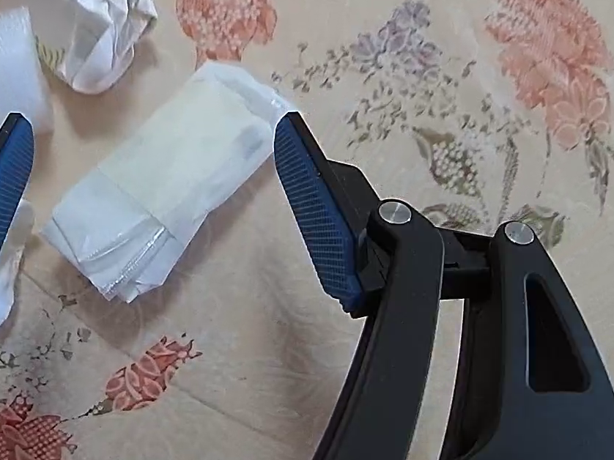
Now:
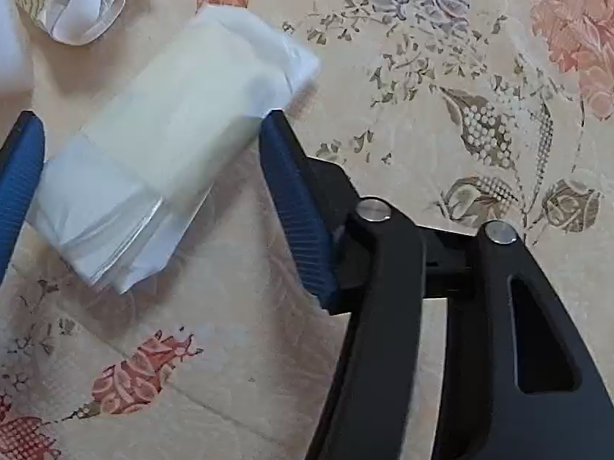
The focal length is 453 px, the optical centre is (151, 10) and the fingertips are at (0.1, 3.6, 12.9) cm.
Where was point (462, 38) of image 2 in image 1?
[433, 82]
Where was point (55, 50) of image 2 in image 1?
[72, 98]
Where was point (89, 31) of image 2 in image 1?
[102, 81]
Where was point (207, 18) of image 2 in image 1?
[206, 72]
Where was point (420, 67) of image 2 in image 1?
[394, 109]
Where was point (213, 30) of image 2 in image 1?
[210, 83]
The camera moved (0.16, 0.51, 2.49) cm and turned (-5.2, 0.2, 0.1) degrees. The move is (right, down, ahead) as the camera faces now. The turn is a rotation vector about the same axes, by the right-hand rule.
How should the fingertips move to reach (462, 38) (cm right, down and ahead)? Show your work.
Match in image 1: (433, 82)
Lens distortion: too large to triangulate
Depth by eye ≈ 14.5 cm
Right of the camera ≈ 12.1 cm
Down from the camera ≈ 1.1 cm
Offset = (right, down, depth) − fingertips = (12.1, 1.1, 14.5) − (0.1, 3.6, 12.9) = (12.0, -2.5, 1.6) cm
If I closed now, would that point be between the fingertips? no
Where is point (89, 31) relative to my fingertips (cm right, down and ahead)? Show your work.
Match in image 1: (102, 81)
Lens distortion: small
With the camera's turn undone = (102, 81) rotated by (5.2, -0.2, -0.1) degrees = (101, 39)
Disparity in x = 101 − 89 = 12 px
Pixels from centre = 101 − 151 = -50 px
Depth = (focal length × move right − pixels from centre × move ahead) / disparity = (453 × 0.16 − (-50) × 2.49) / 12 = (72.48 − (-124.5)) / 12 = 196.98 / 12 = 16.4 cm
Right of the camera = (x − centre x) × depth / focal length = (89 − 151) × 16.4 / 453 = -2.2 cm
Down from the camera = (y − centre y) × depth / focal length = (31 − 10) × 16.4 / 453 = 0.8 cm
Offset = (right, down, depth) − fingertips = (-2.2, 0.8, 16.4) − (0.1, 3.6, 12.9) = (-2.3, -2.8, 3.5) cm
If I closed now, would that point be between the fingertips? no
